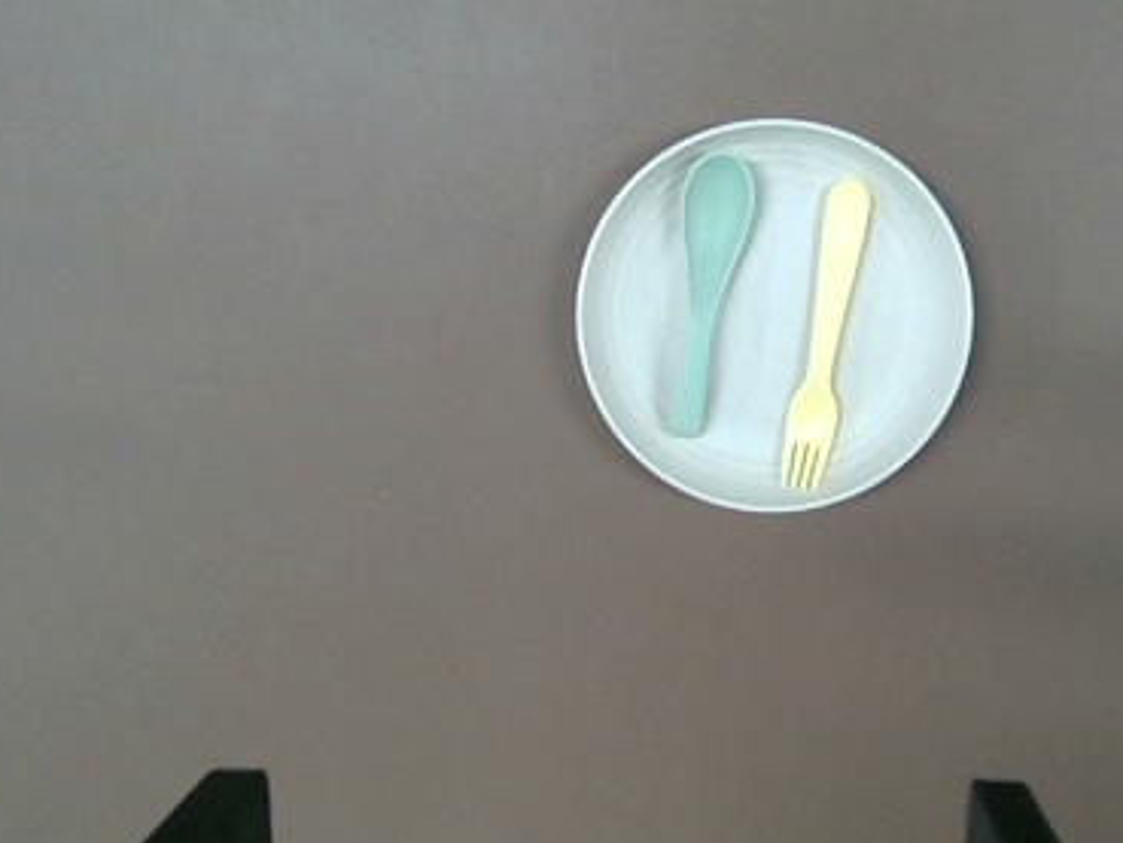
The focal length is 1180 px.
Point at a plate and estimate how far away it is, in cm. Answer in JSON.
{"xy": [911, 314], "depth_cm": 61.4}
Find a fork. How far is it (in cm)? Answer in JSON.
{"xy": [844, 220], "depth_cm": 60.2}
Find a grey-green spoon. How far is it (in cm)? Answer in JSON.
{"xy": [722, 178], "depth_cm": 59.8}
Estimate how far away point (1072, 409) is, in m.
0.622
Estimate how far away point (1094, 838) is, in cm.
65.9
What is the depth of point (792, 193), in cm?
60.8
